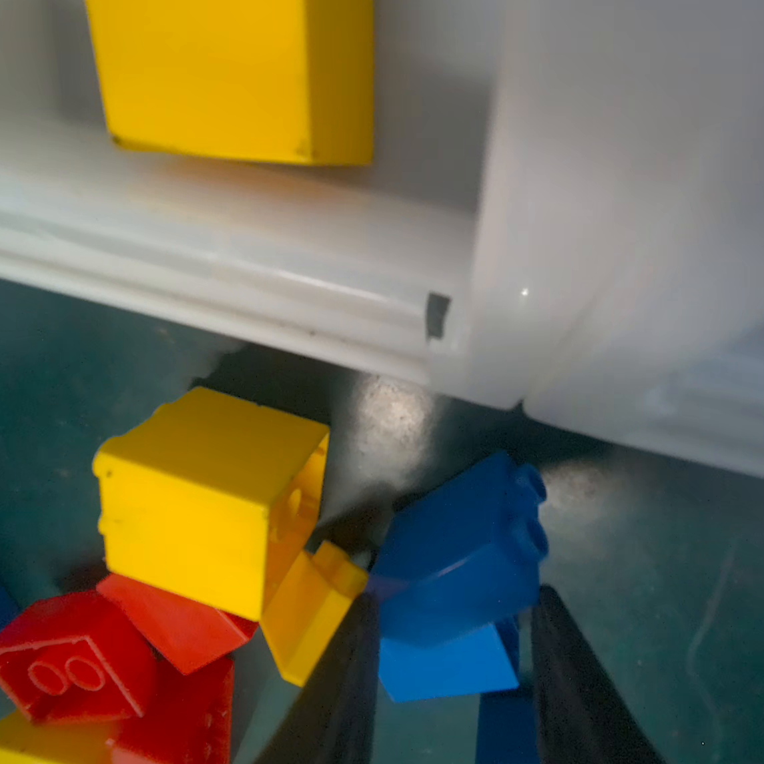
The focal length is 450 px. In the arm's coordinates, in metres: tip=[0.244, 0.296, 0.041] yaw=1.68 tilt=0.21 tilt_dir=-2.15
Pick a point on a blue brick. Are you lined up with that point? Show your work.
Blue brick: pixel (462, 543)
Going straight down, the gripper lands at: (440, 612)
Error right in the picture ≈ 0.004 m
Error up in the picture ≈ 0.014 m
Picture right, in the arm's axes = (cos(yaw), sin(yaw)) = (cos(1.68), sin(1.68)) = (-0.109, 0.994)
Picture up, in the arm's axes = (-sin(yaw), cos(yaw)) = (-0.994, -0.109)
Move = error right × picture right + error up × picture up = 0.004 × (-0.109, 0.994) + 0.014 × (-0.994, -0.109) = (-0.014, 0.002) m
Goal = tip + move = (0.244, 0.296) + (-0.014, 0.002) = (0.230, 0.298) m
Distance to move = √((-0.014)² + 0.002²) = 0.014 m
Lined up (within 0.02 m)? 0.014 < 0.02, so yes
